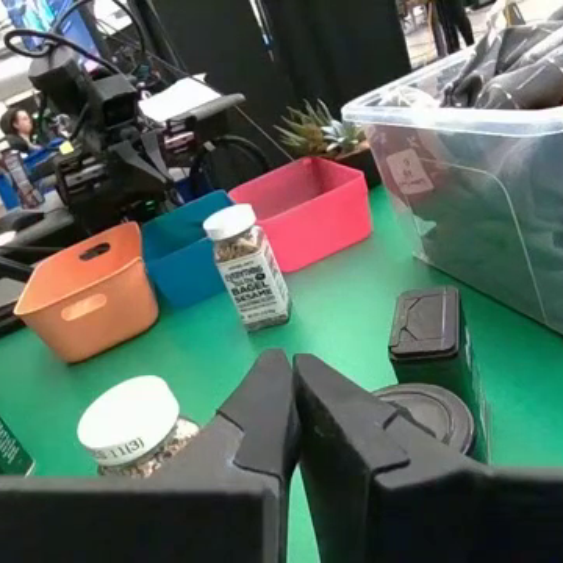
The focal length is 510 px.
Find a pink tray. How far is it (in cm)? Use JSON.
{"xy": [304, 186], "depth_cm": 69.8}
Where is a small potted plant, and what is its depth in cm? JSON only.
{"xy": [318, 135], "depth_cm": 65.6}
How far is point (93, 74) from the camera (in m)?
0.609
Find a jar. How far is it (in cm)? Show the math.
Pixel: (133, 430)
Opposite edges: (94, 458), (174, 399)
Size in the image = √((174 − 94)² + (458 − 399)²) = 99 px
Real size ≈ 4.2 cm
Depth = focal length × real size ÷ size in the image = 510 × 4.2 ÷ 99 = 21.6 cm
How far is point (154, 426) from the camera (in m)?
0.216
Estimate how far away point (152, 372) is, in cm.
47.0
